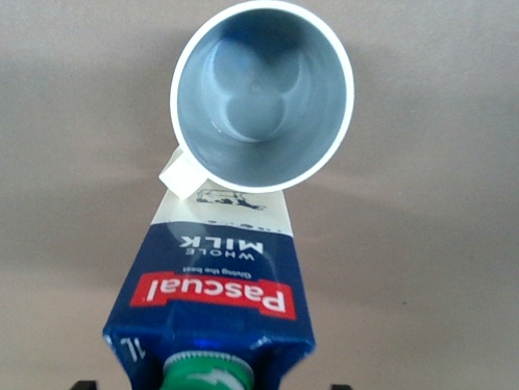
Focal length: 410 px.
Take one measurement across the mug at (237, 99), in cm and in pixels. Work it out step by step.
Actual size ≈ 7.9 cm
Endpoints: (171, 91), (350, 114)
Size in pixels = √((350 − 171)² + (114 − 91)²) = 180 px
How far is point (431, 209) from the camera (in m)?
0.304
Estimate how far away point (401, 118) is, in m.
0.274
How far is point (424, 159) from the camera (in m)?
0.287
